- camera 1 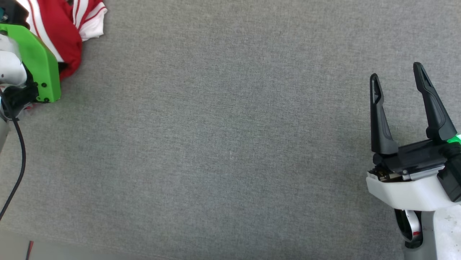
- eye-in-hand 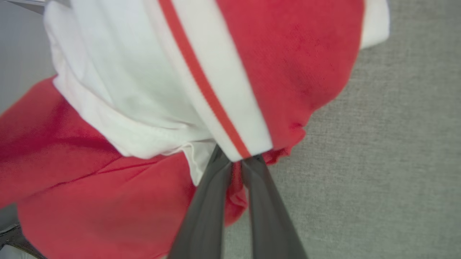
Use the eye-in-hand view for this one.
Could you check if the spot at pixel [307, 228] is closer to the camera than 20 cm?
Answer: yes
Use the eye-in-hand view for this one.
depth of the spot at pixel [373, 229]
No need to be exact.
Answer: 10 cm
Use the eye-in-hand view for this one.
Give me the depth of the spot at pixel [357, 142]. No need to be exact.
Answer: 9 cm
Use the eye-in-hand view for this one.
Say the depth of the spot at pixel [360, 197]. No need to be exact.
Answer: 10 cm
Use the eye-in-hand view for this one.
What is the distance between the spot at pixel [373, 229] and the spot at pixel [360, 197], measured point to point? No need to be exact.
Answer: 2 cm
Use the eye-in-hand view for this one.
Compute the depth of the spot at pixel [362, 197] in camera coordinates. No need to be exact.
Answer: 10 cm
